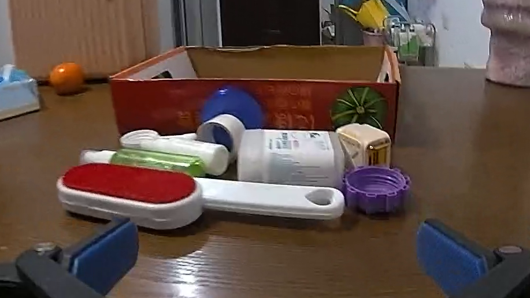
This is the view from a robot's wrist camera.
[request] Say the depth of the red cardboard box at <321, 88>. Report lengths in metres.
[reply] 0.428 m.
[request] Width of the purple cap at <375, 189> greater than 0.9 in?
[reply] yes
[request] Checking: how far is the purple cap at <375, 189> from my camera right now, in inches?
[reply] Maybe 12.4 in.
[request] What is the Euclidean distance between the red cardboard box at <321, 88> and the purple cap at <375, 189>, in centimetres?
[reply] Straight line: 14.3 cm.
